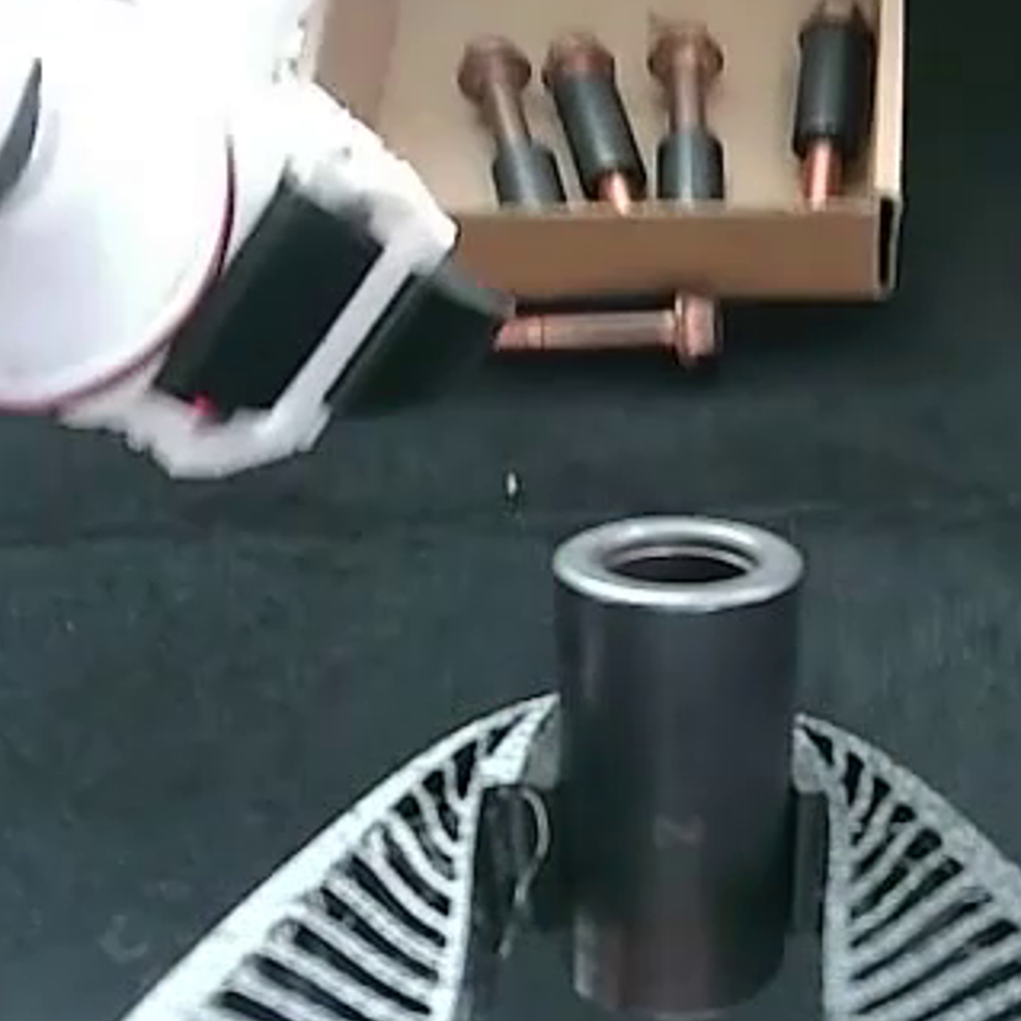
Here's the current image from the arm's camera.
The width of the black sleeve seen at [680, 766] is 0.02 m.
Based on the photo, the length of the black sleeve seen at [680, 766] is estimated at 0.04 m.
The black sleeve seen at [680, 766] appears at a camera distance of 0.11 m.
